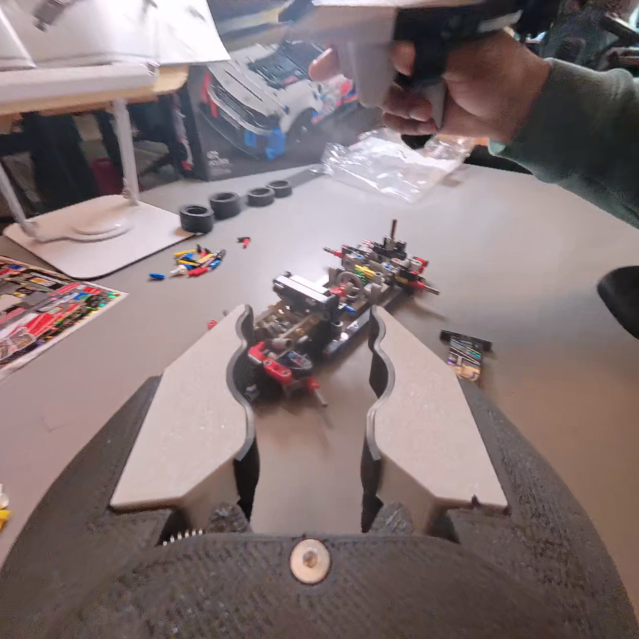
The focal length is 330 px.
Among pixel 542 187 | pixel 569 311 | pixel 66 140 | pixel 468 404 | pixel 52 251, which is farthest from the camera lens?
pixel 66 140

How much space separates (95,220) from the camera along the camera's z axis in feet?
1.437

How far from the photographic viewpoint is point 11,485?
18.1cm

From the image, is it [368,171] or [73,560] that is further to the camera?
[368,171]

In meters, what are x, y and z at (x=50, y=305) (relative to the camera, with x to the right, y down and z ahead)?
(-0.262, -0.012, 0.311)

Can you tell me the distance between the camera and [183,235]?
0.421m

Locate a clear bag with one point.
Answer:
(390,165)

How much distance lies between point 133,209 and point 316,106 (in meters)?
0.371

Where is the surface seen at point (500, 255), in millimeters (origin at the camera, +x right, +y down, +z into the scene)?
(212, -73, 393)

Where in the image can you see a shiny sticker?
(465, 355)

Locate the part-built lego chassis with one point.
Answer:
[340, 307]

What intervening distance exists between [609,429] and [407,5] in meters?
0.291

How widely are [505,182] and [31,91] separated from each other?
64.2 cm

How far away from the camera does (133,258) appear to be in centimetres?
37.4

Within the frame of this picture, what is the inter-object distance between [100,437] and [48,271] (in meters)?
0.390

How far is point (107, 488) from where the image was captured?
6.1cm

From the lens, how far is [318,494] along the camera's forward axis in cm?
18.0

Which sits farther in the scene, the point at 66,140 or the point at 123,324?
the point at 66,140

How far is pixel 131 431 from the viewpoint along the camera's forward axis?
0.073m

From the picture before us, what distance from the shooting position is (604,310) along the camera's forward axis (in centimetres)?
31.3

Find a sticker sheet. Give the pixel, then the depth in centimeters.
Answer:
(0, 328), 28.5 centimeters
